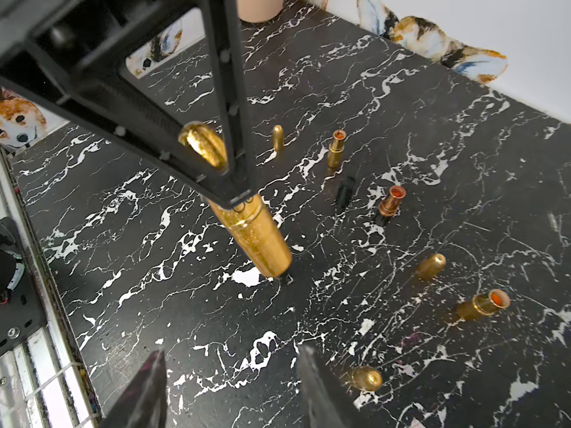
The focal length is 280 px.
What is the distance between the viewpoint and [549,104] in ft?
1.678

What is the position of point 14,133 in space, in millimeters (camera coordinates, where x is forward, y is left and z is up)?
(495, 567, 156)

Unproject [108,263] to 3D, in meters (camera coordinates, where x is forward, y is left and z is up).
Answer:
(0.368, 0.253, -0.066)

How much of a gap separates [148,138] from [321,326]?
315mm

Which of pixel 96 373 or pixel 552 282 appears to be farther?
pixel 552 282

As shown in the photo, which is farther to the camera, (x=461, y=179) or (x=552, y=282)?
(x=461, y=179)

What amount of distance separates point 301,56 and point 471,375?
52.7cm

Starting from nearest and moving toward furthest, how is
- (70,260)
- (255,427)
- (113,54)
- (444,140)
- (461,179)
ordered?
(113,54) → (255,427) → (70,260) → (461,179) → (444,140)

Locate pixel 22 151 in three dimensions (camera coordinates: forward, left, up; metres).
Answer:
(0.500, 0.552, 0.122)

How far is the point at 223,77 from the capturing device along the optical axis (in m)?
0.073

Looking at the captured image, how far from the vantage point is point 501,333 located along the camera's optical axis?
1.159ft

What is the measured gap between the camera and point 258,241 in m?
0.117

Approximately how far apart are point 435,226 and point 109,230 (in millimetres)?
455

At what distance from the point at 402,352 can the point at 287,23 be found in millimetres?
616

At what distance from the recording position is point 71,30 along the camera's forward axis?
0.168 ft

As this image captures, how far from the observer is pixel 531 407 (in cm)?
32.5

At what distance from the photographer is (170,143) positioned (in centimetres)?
8.1

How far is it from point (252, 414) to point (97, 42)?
339mm

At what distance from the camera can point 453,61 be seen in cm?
56.6

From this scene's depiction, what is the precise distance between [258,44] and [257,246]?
1.933 ft

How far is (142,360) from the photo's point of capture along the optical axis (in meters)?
0.318

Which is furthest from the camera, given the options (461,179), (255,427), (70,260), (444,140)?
(444,140)
